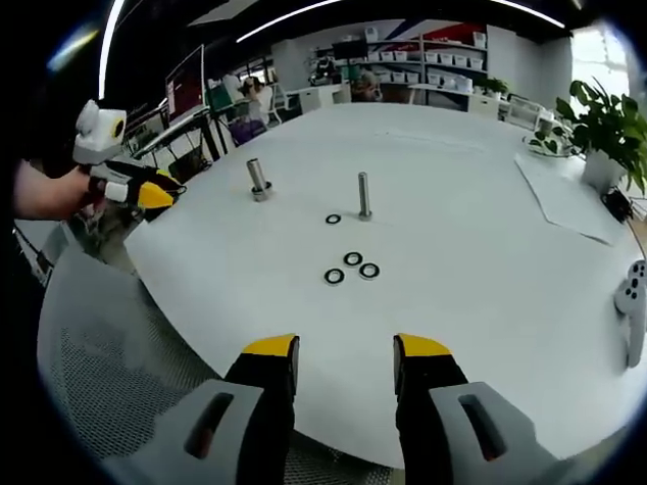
Find the depth of the spot at 445,293.
A) 17 cm
B) 57 cm
C) 31 cm
A
How far back from the lens is the round white table @ 456,202?
A) 6 cm
B) 12 cm
C) 53 cm
D) 25 cm
D
For the spot at 354,400 and the spot at 258,301, which is farther from the camera?
A) the spot at 258,301
B) the spot at 354,400
A
closer to camera: the thin upright threaded stud @ 363,195 or the spot at 204,96?
A) the thin upright threaded stud @ 363,195
B) the spot at 204,96
A
Taking depth into account, what's the distance between the thin upright threaded stud @ 363,195 and the thicker metal post @ 258,179?
A) 38 cm
B) 8 cm
C) 4 cm
D) 18 cm
D
How much further away from here is the thicker metal post @ 258,179 than the spot at 200,251?
A) 17 cm
B) 7 cm
C) 11 cm
D) 4 cm
D
